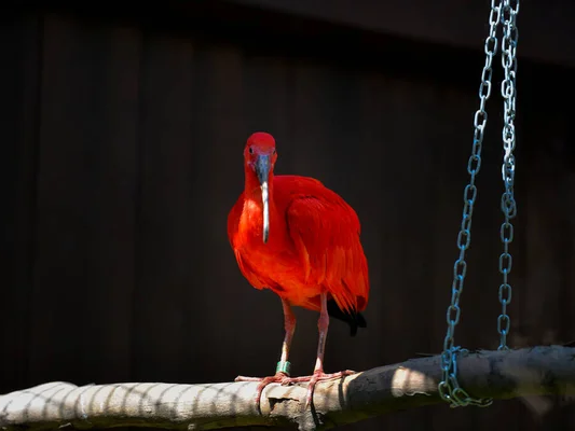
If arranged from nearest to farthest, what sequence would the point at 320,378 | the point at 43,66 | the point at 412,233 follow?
the point at 320,378, the point at 43,66, the point at 412,233

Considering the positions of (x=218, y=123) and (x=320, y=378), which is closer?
(x=320, y=378)

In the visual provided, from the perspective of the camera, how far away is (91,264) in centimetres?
805

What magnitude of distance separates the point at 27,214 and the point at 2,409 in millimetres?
1823

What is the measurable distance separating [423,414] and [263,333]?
1.44 m

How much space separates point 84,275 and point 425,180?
2610 millimetres

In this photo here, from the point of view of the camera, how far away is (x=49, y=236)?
7.87 m

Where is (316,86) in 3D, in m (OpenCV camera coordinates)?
(0.17, -0.76, 9.27)

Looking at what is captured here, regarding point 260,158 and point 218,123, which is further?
point 218,123

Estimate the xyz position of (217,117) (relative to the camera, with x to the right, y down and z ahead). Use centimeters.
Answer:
(-39, -54, 873)

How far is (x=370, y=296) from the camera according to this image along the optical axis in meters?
9.26

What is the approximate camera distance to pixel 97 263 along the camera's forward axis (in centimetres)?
807

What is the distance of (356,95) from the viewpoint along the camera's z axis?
372 inches

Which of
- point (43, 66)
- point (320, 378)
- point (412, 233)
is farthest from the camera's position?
point (412, 233)

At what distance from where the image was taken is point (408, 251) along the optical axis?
9516 millimetres

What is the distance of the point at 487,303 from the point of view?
991 cm

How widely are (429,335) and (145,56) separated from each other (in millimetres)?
2506

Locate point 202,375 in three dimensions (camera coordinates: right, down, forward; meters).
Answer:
(-0.45, 0.85, 8.32)

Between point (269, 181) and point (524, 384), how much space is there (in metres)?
2.07

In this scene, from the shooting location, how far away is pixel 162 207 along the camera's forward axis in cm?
842

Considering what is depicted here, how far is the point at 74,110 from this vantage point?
8.12 metres

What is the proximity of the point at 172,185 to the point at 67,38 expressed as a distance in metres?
0.98
